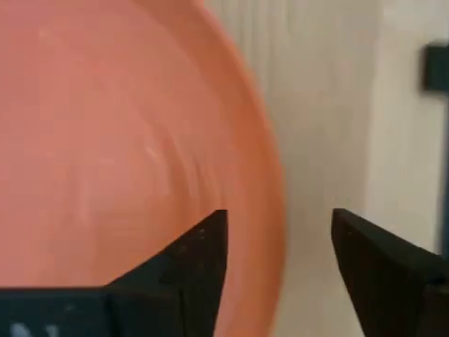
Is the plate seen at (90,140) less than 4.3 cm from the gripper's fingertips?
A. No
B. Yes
A

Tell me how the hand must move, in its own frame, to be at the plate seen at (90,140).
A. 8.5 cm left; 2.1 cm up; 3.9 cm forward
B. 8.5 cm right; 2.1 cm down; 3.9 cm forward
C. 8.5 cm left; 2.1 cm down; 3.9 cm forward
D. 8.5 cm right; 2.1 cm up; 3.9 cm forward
A

